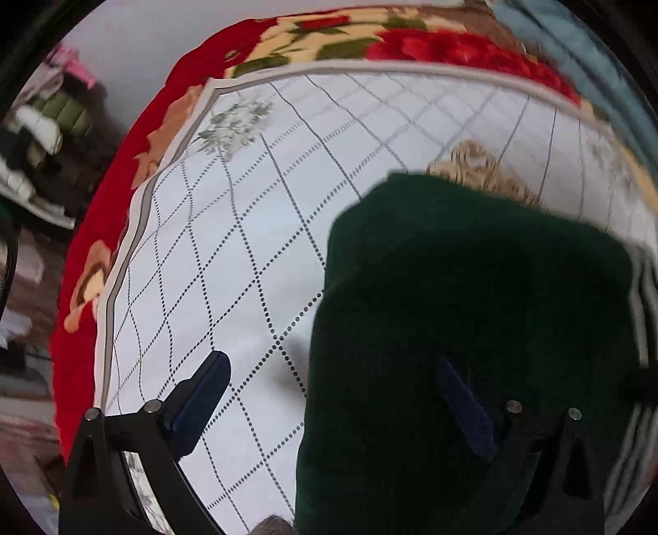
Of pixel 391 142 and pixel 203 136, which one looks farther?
pixel 203 136

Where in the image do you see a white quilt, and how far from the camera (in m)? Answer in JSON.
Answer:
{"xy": [246, 230], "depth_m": 0.238}

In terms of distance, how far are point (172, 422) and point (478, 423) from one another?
0.325ft

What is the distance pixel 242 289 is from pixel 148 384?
6.19 inches

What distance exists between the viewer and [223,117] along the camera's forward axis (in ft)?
1.071

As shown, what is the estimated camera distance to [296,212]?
23.5 cm

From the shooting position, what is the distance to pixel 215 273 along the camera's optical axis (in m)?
0.228

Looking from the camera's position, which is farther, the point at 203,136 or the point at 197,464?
the point at 203,136

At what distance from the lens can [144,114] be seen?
1.362 ft

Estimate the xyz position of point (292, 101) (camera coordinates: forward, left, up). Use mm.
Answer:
(304, 56, 262)

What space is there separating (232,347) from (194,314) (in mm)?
57

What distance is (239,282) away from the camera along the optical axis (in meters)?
0.220

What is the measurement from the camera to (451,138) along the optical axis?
23.9 centimetres

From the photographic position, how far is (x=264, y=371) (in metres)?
0.188

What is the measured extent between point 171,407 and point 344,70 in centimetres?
47.6

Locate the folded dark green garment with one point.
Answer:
(472, 309)

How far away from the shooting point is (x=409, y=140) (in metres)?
0.246

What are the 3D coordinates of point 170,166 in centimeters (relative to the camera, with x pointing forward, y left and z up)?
(31.0, 25.3, 17.7)

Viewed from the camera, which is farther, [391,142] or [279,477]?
[391,142]

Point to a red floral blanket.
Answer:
(103, 205)
